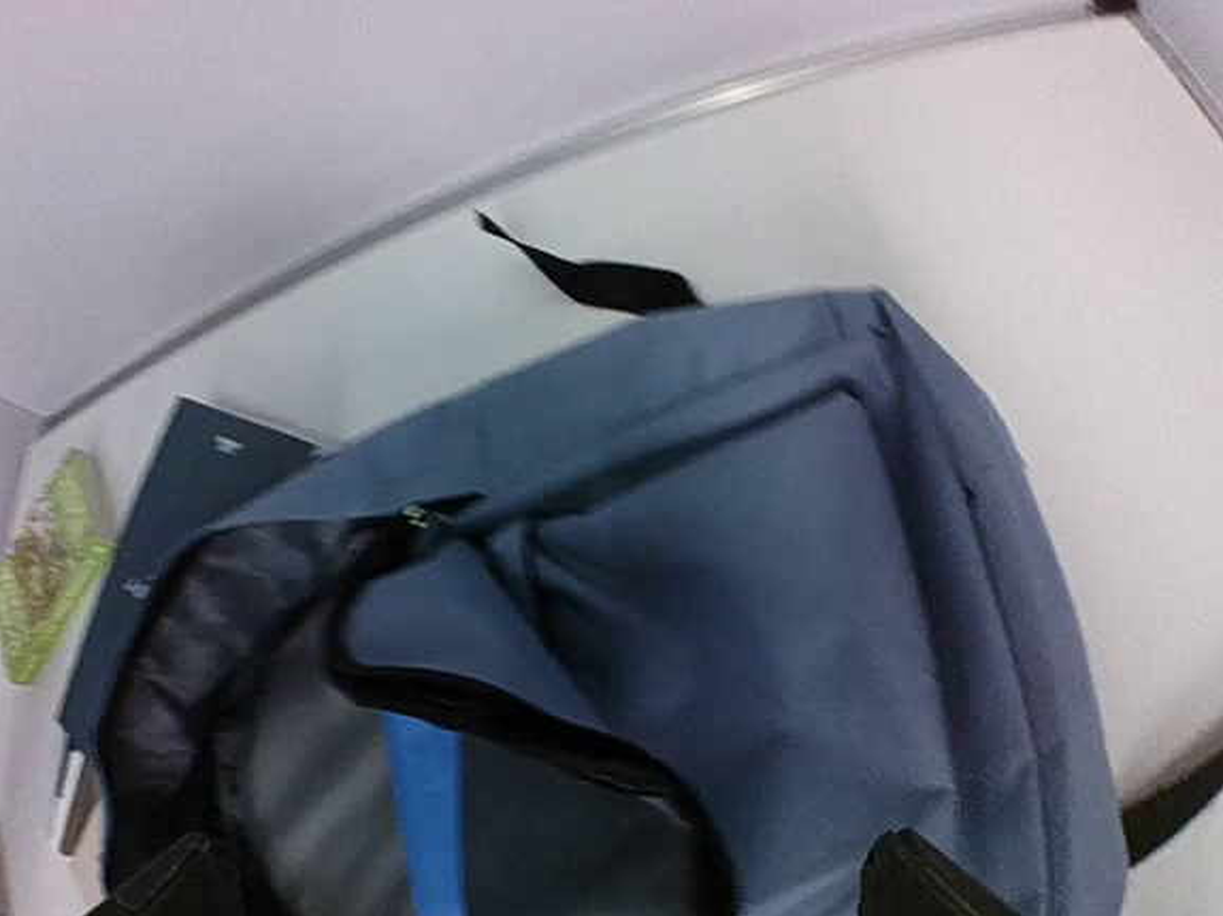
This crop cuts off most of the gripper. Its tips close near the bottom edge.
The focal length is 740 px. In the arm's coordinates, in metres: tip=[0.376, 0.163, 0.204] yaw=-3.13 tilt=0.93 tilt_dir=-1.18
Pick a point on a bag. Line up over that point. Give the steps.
Bag: pixel (550, 701)
Going straight down, the gripper lands at: (722, 838)
Offset right in the picture ≈ -0.043 m
Offset up in the picture ≈ 0.036 m
Picture right, in the arm's axes = (cos(yaw), sin(yaw)) = (cos(-3.13), sin(-3.13)) = (-1.000, -0.012)
Picture up, in the arm's axes = (-sin(yaw), cos(yaw)) = (0.012, -1.000)
Move = offset right × picture right + offset up × picture up = -0.043 × (-1.000, -0.012) + 0.036 × (0.012, -1.000) = (0.043, -0.035) m
New position = tip + move = (0.376, 0.163) + (0.043, -0.035) = (0.419, 0.128) m
Length of the move = √(0.043² + (-0.035)²) = 0.055 m
Already lined up (within 0.02 m)? 0.055 ≥ 0.02, so no
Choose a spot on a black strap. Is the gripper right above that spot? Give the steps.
Black strap: pixel (604, 286)
Going straight down, the gripper lands at: (722, 838)
Offset right in the picture ≈ -0.072 m
Offset up in the picture ≈ 0.269 m
Picture right, in the arm's axes = (cos(yaw), sin(yaw)) = (cos(-3.13), sin(-3.13)) = (-1.000, -0.012)
Picture up, in the arm's axes = (-sin(yaw), cos(yaw)) = (0.012, -1.000)
Move = offset right × picture right + offset up × picture up = -0.072 × (-1.000, -0.012) + 0.269 × (0.012, -1.000) = (0.075, -0.268) m
New position = tip + move = (0.376, 0.163) + (0.075, -0.268) = (0.451, -0.105) m
Length of the move = √(0.075² + (-0.268)²) = 0.278 m
Lined up (within 0.02 m)? 0.278 ≥ 0.02, so no
